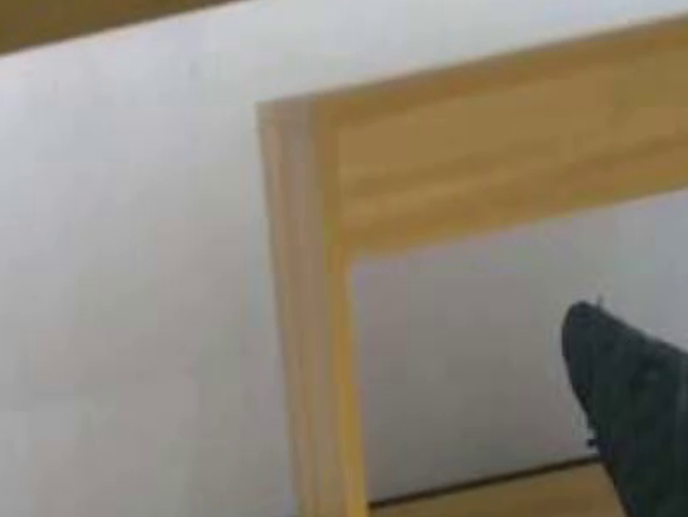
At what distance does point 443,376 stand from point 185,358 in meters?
0.329

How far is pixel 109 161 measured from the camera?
1.017m

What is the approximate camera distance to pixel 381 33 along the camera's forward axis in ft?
3.459

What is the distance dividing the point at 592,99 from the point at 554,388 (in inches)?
23.65

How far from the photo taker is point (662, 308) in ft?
3.772

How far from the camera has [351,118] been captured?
0.563 m

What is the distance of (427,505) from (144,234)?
42.2 cm

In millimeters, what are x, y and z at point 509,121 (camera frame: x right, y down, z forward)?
(101, -65, 578)

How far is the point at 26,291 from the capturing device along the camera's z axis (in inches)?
40.00

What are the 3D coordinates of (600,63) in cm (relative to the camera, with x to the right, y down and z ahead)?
(15.6, -9.1, 58.2)

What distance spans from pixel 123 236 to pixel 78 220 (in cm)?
5.9

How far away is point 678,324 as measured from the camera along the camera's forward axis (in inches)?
45.53

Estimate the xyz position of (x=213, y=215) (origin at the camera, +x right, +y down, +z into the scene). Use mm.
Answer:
(-167, -41, 1047)

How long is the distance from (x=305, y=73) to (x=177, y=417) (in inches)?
14.32

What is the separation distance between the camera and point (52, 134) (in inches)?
39.36

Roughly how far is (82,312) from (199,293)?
0.500 ft

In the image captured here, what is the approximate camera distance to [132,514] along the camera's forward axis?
3.517 ft

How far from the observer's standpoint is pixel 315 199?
580mm
